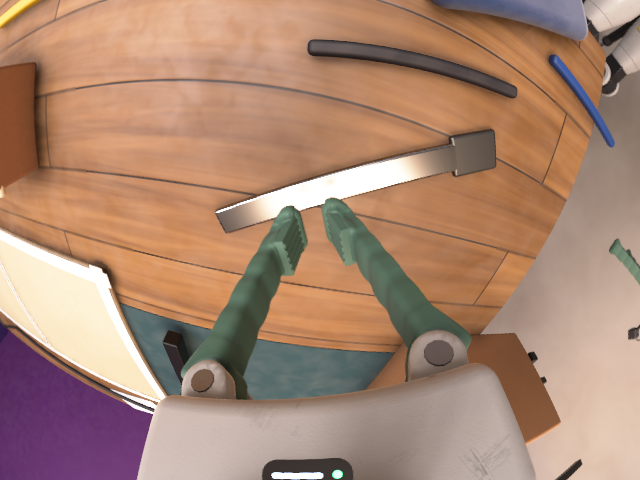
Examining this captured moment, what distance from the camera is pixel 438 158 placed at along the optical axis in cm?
20.4

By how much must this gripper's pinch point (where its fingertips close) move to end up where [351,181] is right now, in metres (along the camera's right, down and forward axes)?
(0.032, -0.039, 0.040)

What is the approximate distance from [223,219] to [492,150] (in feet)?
0.899

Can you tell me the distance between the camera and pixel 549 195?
8.95 inches

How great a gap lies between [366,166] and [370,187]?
0.020 meters

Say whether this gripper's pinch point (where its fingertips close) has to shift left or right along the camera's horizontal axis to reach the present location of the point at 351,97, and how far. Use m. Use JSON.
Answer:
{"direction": "right", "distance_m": 0.030}

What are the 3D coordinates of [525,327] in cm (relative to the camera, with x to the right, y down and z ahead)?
(127.0, 54.1, 113.0)

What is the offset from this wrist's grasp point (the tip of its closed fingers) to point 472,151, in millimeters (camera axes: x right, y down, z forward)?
(148, -71, 22)

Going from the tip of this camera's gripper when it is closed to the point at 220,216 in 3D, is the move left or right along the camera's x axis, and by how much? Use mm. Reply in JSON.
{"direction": "left", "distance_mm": 92}

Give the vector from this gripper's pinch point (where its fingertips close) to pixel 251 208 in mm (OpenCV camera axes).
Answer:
(-60, -17, 51)

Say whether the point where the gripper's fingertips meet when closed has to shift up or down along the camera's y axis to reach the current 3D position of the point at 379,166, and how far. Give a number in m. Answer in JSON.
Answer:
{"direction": "up", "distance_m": 0.051}

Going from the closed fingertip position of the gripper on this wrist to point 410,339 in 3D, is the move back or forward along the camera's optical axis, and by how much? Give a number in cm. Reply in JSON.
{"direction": "back", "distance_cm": 9.2}

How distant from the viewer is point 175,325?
1.085 ft

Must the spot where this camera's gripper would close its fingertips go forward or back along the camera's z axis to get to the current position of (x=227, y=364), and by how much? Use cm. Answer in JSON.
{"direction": "back", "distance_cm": 9.3}

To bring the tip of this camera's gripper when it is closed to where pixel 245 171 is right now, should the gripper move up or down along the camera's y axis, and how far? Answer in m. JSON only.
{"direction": "up", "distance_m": 0.050}

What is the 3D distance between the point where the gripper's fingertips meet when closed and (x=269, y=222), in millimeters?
82

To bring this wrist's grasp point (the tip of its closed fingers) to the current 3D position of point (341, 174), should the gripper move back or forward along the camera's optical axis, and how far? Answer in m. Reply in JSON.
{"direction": "forward", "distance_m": 0.036}

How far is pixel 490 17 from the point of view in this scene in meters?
0.131

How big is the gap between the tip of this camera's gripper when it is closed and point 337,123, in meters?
0.090

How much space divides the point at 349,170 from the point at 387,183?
37 millimetres
